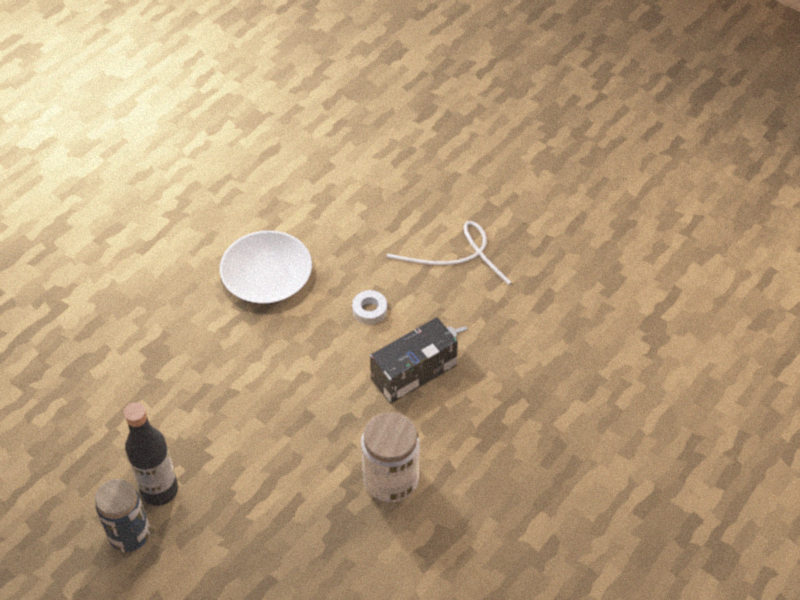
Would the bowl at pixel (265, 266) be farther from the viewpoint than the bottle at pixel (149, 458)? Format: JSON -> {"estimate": true}
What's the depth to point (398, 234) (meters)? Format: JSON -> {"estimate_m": 2.30}
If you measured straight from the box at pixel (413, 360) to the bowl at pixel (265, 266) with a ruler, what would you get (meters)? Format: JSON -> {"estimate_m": 0.37}
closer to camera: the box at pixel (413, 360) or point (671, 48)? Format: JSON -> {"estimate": "box at pixel (413, 360)"}
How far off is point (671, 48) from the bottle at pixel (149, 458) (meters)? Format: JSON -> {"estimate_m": 1.39}
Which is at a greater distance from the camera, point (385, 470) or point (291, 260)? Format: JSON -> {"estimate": "point (291, 260)"}
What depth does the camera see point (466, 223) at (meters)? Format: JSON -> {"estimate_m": 2.31}
